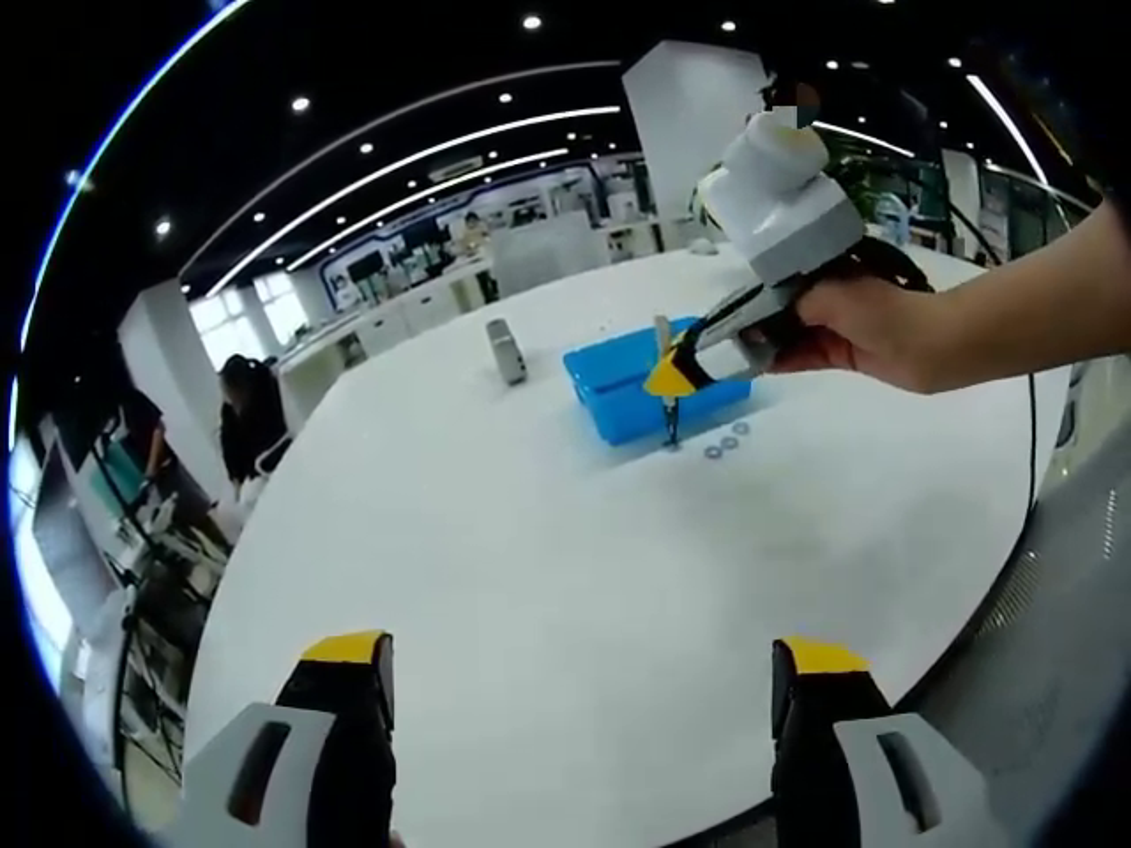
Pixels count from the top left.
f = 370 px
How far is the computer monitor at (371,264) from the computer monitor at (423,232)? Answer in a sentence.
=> They're about 831 millimeters apart.
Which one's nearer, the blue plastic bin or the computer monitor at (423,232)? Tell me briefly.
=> The blue plastic bin.
